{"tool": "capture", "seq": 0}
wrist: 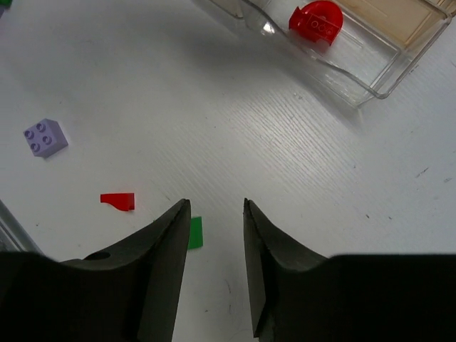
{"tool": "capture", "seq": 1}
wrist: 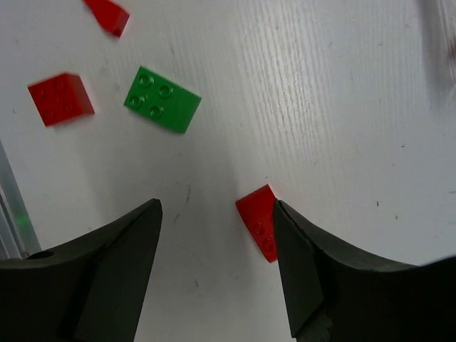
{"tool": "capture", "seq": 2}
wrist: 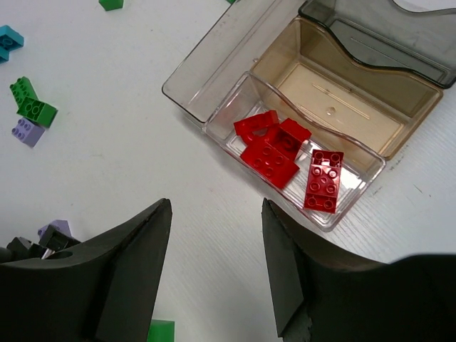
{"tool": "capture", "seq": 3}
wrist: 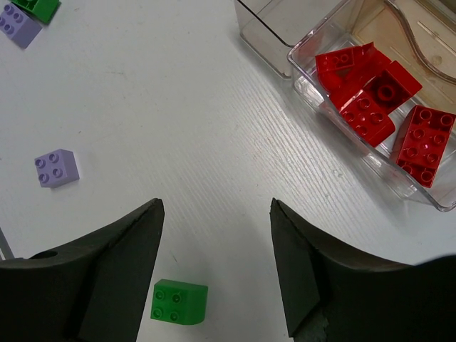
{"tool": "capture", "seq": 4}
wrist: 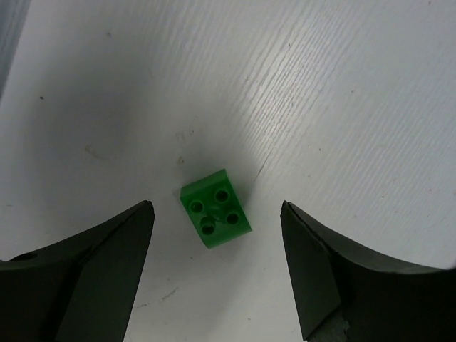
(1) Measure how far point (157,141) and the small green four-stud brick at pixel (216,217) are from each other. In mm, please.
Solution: 59 mm
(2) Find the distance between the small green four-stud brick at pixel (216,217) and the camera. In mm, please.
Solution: 169 mm
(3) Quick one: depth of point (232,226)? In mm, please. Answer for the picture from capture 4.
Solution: 173 mm
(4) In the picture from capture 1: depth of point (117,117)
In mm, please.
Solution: 223 mm
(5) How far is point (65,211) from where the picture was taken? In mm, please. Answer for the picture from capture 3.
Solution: 298 mm
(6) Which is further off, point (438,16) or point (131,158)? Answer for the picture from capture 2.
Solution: point (131,158)
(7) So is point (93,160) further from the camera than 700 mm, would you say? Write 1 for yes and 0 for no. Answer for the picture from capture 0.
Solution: 0
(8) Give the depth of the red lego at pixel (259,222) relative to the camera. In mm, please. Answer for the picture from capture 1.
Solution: 222 mm
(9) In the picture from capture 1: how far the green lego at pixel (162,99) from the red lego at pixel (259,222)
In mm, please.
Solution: 119 mm
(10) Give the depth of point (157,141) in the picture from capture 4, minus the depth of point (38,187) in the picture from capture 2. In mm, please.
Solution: -237 mm
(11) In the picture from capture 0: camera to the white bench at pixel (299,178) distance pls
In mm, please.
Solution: 290 mm
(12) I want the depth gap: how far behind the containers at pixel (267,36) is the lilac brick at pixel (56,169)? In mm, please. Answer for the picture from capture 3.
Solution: 48 mm
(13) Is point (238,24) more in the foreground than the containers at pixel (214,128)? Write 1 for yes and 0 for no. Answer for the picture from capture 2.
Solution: 0
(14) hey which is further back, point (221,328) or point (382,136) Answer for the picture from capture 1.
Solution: point (221,328)
